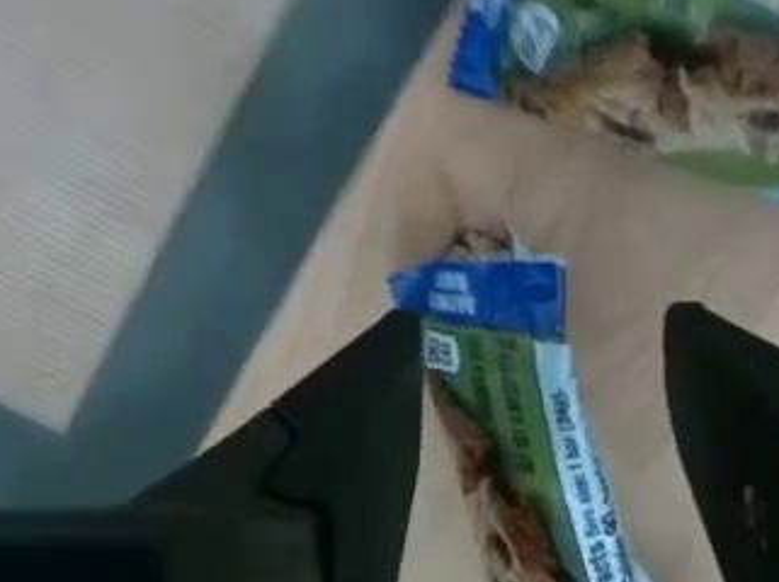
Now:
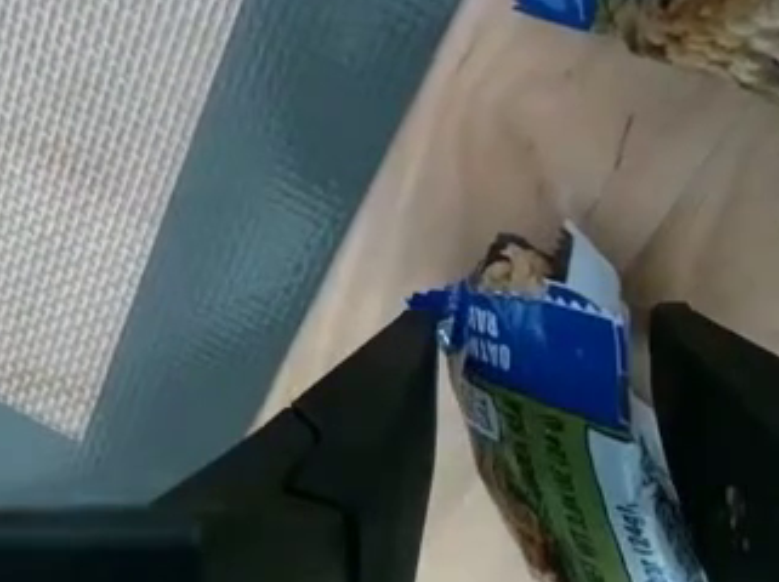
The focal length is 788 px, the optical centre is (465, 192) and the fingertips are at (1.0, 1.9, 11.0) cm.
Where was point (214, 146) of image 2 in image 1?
[216, 177]
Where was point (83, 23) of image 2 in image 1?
[125, 78]
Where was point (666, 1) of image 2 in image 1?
[546, 81]
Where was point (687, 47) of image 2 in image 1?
[560, 108]
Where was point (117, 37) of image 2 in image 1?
[153, 90]
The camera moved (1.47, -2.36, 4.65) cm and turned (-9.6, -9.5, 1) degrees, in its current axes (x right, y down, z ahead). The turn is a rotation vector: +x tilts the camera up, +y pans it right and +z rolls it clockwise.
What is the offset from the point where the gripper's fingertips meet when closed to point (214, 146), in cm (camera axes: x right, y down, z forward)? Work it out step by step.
In image 1: (216, 177)
Lens distortion: small
Corrected for the turn = (216, 177) rotated by (9.6, 9.5, -1) degrees = (350, 49)
Parallax in x = 350 - 214 = 136 px
Pixels from centre = 350 - 465 = -115 px
Depth = (focal length * move right - pixels from centre * move ahead) / parallax = (788 * 1.47 - (-115) * 4.65) / 136 = (1158.36 - (-534.75)) / 136 = 1693.11 / 136 = 12.4 cm
Right of the camera = (x - centre x) * depth / focal length = (214 - 465) * 12.4 / 788 = -3.9 cm
Down from the camera = (y - centre y) * depth / focal length = (146 - 192) * 12.4 / 788 = -0.7 cm
From the fingertips = (right, down, depth) - fingertips = (-3.9, -0.7, 12.4) - (1.0, 1.9, 11.0) = (-4.9, -2.6, 1.4) cm
Is that point where the fingertips would close? no
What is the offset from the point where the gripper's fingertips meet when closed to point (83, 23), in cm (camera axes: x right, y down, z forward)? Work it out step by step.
In image 1: (125, 78)
Lens distortion: small
Corrected for the turn = (125, 78) rotated by (9.6, 9.5, -1) degrees = (259, -46)
Parallax in x = 259 - 83 = 176 px
Pixels from centre = 259 - 465 = -206 px
Depth = (focal length * move right - pixels from centre * move ahead) / parallax = (788 * 1.47 - (-206) * 4.65) / 176 = (1158.36 - (-957.9)) / 176 = 2116.26 / 176 = 12.0 cm
Right of the camera = (x - centre x) * depth / focal length = (83 - 465) * 12.0 / 788 = -5.8 cm
Down from the camera = (y - centre y) * depth / focal length = (23 - 192) * 12.0 / 788 = -2.6 cm
From the fingertips = (right, down, depth) - fingertips = (-5.8, -2.6, 12.0) - (1.0, 1.9, 11.0) = (-6.8, -4.5, 1.0) cm
Is that point where the fingertips would close? no
